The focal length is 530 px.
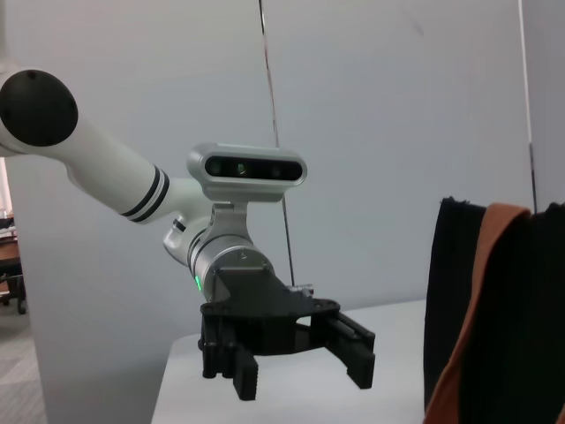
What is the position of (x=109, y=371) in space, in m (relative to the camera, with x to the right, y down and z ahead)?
(-0.273, 0.242, 0.825)

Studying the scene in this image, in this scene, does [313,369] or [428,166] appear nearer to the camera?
[313,369]

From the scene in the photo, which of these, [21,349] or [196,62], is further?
[21,349]

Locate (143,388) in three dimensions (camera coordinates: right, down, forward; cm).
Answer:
(-22.4, 27.0, 83.2)

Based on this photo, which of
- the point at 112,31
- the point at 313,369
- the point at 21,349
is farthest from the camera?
the point at 21,349

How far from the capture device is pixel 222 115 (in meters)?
0.822

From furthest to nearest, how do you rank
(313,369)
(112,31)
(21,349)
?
(21,349), (112,31), (313,369)

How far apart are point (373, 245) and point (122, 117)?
436 millimetres

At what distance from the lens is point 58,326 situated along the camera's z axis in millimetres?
812

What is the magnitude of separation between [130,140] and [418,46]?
47.0cm

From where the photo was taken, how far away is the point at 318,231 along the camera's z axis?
2.792ft

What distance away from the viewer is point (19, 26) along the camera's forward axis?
2.528ft

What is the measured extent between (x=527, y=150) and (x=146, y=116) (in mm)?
607

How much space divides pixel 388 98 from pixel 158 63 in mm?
358

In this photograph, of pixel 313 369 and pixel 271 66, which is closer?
pixel 313 369

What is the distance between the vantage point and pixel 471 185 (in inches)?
34.27

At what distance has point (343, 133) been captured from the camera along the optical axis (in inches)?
33.23

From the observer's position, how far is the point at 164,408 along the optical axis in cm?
56.8

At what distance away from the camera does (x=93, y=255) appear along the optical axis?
80.8 centimetres

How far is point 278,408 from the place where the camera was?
54.1 centimetres

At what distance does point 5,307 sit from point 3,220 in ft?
2.649

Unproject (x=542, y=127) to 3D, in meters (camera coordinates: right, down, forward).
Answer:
(0.397, -0.134, 0.845)

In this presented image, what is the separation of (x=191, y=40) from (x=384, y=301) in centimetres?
50.5
